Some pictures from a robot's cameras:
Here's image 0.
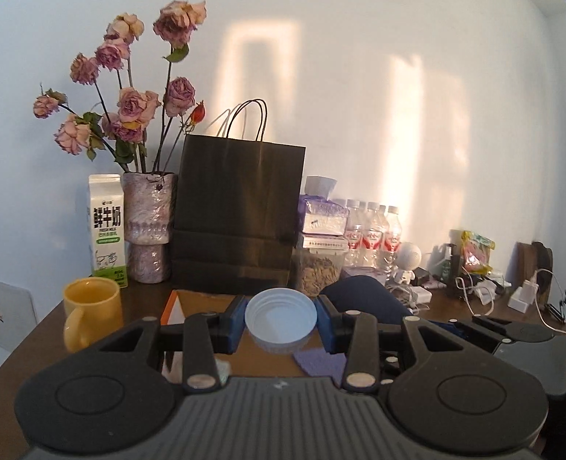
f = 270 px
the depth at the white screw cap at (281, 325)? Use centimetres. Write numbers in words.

thirteen centimetres

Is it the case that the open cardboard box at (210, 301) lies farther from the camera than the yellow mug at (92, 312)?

yes

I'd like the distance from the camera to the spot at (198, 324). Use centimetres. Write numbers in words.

nine centimetres

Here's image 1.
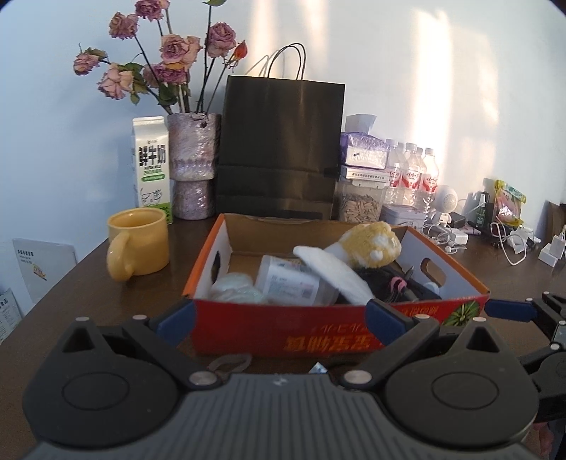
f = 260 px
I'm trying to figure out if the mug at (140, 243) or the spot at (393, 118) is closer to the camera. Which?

the mug at (140, 243)

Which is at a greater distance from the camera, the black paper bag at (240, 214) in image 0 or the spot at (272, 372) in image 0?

the black paper bag at (240, 214) in image 0

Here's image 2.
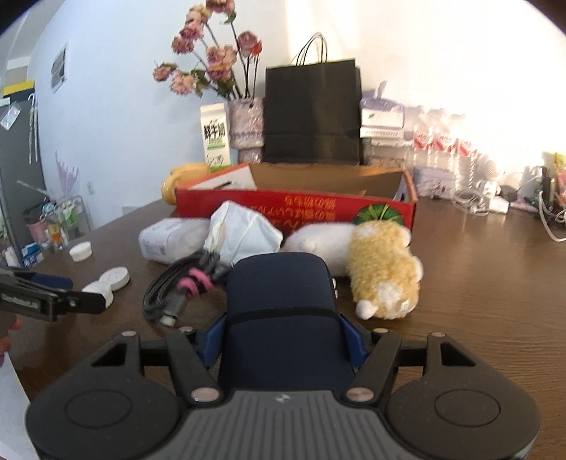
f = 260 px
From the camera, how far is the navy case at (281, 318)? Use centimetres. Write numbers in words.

twelve centimetres

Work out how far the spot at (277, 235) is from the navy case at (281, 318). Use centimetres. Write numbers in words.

fourteen centimetres

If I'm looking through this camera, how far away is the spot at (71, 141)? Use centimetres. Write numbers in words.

one hundred twenty-seven centimetres

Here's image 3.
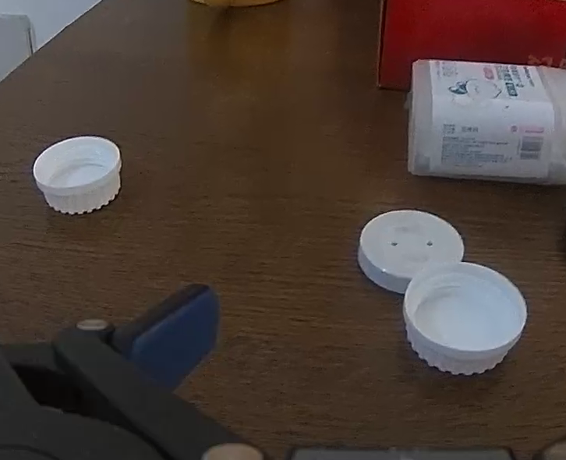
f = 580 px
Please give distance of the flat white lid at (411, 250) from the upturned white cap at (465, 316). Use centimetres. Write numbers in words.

four centimetres

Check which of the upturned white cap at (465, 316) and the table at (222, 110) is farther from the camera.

the table

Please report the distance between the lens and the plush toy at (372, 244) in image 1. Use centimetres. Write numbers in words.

twenty-nine centimetres

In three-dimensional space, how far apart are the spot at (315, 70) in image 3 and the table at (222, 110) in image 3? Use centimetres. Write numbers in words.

eight centimetres

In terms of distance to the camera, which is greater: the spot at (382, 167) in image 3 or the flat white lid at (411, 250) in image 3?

the spot at (382, 167) in image 3

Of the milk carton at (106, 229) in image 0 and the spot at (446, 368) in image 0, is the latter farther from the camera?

no

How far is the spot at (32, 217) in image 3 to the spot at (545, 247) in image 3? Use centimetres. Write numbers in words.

twenty-three centimetres

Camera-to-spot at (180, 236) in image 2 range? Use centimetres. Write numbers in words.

twenty-eight centimetres

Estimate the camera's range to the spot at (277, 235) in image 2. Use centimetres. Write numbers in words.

twenty-five centimetres

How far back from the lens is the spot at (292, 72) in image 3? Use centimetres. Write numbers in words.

thirty-six centimetres

